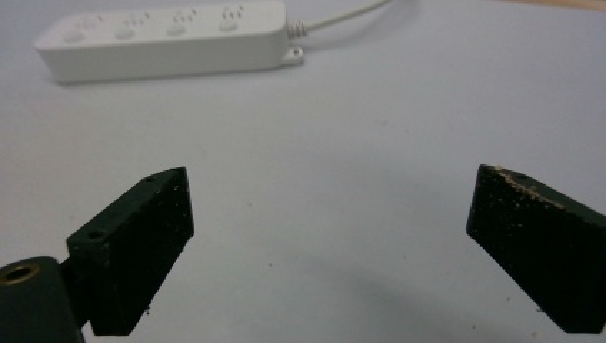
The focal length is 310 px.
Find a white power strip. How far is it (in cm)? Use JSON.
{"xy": [195, 39], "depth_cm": 23.8}
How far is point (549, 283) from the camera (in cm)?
7.2
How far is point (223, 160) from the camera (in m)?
0.188
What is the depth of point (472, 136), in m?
0.191
